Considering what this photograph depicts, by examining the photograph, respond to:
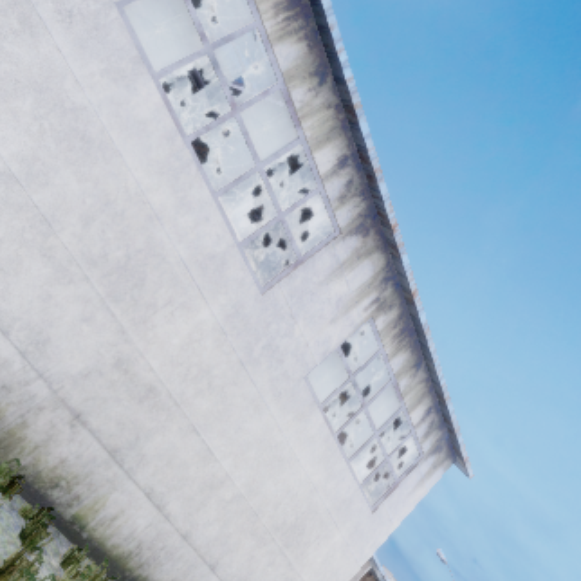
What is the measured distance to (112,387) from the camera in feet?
33.1

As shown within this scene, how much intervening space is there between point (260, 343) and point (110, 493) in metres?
3.57

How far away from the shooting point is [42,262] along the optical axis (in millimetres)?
8629

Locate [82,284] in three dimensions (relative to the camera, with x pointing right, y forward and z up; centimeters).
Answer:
(-311, 908, 16)

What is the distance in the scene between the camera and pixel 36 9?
7.29 m

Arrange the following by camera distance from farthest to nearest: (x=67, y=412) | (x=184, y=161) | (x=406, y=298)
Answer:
(x=406, y=298) → (x=67, y=412) → (x=184, y=161)

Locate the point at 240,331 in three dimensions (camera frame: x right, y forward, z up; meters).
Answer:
(-0.90, 11.17, -0.69)

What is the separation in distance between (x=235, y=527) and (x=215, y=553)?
0.60m

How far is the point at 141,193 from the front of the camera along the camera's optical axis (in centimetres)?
903

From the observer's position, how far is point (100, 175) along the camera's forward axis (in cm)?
858

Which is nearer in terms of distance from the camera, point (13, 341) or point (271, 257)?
point (13, 341)

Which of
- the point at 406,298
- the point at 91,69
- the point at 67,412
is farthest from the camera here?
the point at 406,298

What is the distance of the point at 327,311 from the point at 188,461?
12.8 feet

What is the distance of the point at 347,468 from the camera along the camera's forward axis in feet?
48.1

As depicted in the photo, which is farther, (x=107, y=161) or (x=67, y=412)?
(x=67, y=412)

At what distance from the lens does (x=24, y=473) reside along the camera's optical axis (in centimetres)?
980

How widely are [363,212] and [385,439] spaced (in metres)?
9.57

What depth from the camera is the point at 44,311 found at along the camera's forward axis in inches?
352

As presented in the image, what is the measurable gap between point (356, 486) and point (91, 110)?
36.4 ft

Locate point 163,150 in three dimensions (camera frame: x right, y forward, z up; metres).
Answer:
(-1.96, 8.95, 2.21)

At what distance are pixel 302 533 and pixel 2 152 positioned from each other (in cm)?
1085

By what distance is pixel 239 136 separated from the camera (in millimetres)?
17423

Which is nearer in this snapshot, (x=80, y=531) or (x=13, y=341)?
(x=13, y=341)
